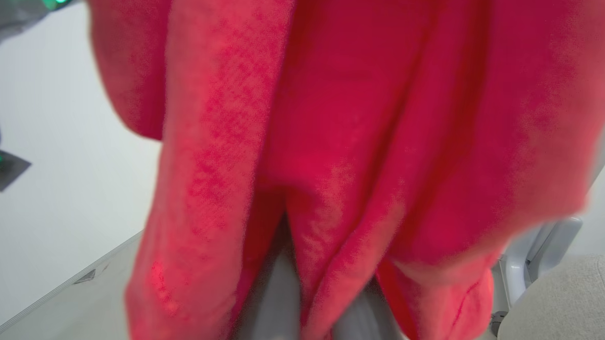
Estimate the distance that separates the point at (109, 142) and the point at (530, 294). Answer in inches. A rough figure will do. 35 inches.
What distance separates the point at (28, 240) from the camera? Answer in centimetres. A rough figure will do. 49 centimetres.
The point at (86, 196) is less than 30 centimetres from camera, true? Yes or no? No.
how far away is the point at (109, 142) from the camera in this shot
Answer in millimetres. 586 millimetres.
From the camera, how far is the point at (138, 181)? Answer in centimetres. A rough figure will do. 67 centimetres.
